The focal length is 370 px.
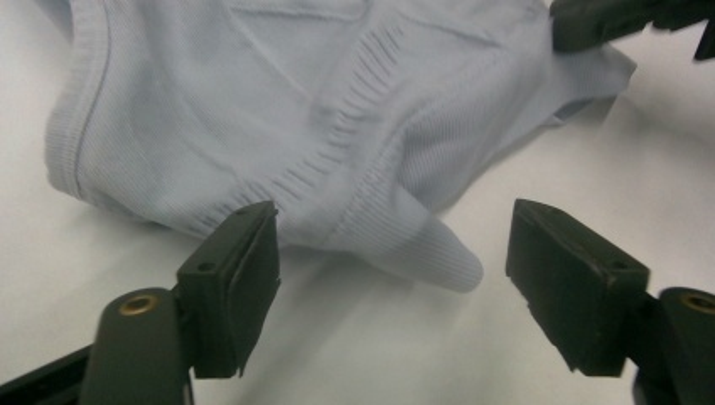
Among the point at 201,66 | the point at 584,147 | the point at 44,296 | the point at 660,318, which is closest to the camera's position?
the point at 660,318

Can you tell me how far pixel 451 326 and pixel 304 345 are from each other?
58 mm

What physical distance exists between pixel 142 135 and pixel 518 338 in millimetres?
155

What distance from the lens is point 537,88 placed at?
0.617 feet

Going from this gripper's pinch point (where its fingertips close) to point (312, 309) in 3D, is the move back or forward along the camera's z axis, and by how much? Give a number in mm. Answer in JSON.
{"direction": "forward", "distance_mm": 24}

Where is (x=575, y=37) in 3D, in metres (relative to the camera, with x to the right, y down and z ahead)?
(0.109, -0.082, 0.181)

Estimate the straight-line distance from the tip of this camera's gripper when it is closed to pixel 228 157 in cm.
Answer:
5.6

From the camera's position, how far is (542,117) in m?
0.203

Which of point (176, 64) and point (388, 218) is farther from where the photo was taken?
point (176, 64)

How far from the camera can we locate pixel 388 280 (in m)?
0.151

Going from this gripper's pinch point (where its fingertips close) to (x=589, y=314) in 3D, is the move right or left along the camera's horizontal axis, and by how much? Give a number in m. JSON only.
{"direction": "right", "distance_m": 0.035}

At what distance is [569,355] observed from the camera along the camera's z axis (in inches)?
2.94

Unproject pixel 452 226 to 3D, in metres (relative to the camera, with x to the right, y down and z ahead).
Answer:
(0.044, 0.011, 0.172)

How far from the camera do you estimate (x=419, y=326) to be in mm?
143

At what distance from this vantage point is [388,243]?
0.097 metres

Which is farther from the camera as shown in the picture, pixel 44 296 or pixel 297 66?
pixel 297 66

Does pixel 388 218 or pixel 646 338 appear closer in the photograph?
pixel 646 338

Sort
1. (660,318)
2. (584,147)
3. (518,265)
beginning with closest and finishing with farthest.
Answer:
(660,318) < (518,265) < (584,147)

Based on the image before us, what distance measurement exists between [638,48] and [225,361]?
39.1 centimetres

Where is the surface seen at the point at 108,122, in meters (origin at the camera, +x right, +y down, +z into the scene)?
(-0.066, -0.021, 0.097)

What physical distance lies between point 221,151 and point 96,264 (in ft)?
0.205

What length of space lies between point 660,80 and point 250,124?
1.075ft

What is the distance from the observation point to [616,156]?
0.745 ft

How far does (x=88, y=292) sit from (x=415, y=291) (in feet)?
0.391

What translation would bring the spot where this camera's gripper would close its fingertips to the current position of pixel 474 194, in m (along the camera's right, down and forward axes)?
(0.049, -0.011, 0.071)

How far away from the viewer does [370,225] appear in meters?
0.095

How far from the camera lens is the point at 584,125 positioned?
0.236 meters
